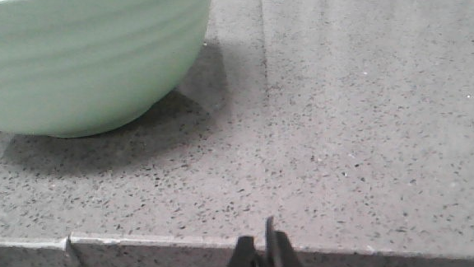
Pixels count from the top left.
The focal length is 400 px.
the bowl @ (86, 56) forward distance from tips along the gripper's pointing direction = 8.8 cm
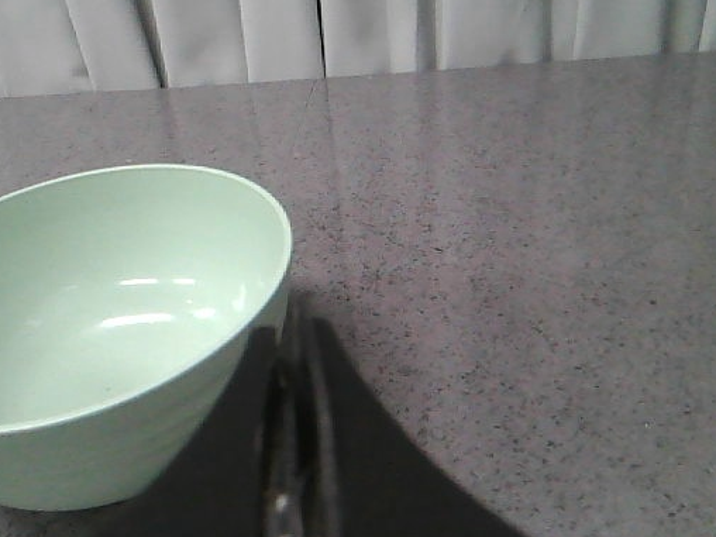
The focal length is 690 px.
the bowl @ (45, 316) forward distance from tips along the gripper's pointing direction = 24.3 cm
